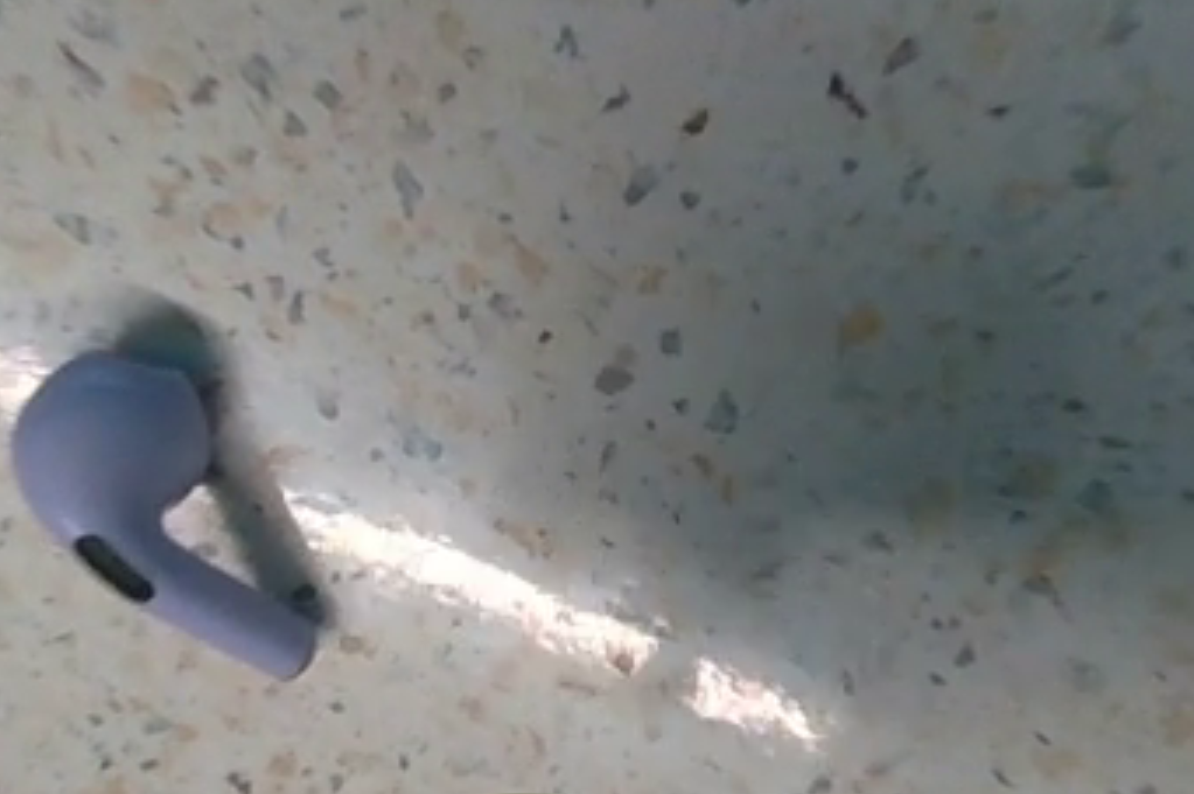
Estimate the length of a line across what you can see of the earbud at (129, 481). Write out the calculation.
Physical span ≈ 2.7 cm
Opposite edges: (70, 360), (211, 646)
Apparent span = √((211 - 70)² + (646 - 360)²) = 319 px
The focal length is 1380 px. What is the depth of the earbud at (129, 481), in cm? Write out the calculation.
Distance = focal length · physical span / apparent span = 1380 · 2.7 / 319 = 11.7 cm
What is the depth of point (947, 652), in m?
0.123
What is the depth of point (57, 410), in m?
0.111
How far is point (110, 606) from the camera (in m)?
0.128
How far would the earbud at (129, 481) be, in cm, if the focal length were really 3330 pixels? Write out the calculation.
Distance = focal length · physical span / apparent span = 3330 · 2.7 / 319 = 28.2 cm
